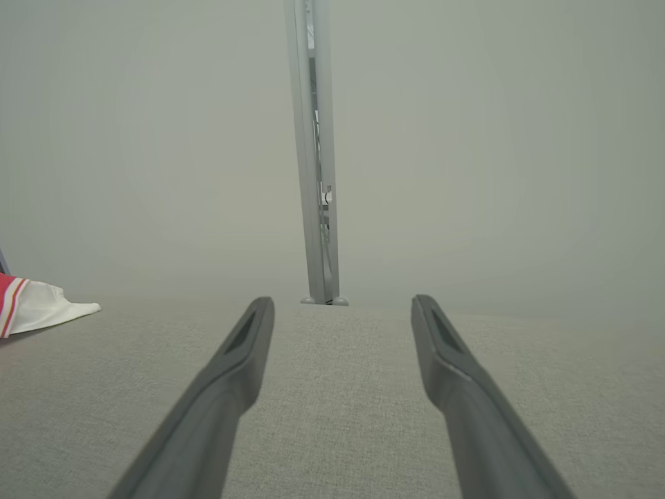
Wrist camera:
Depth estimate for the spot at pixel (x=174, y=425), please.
6.5 centimeters.

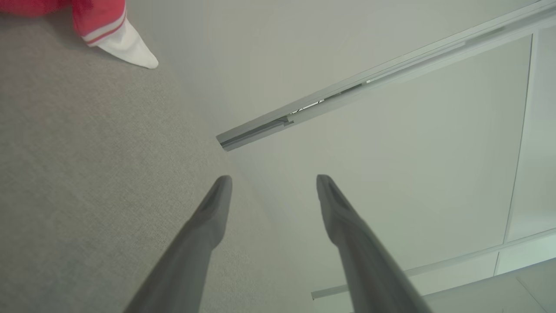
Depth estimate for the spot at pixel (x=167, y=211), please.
20.5 centimeters.

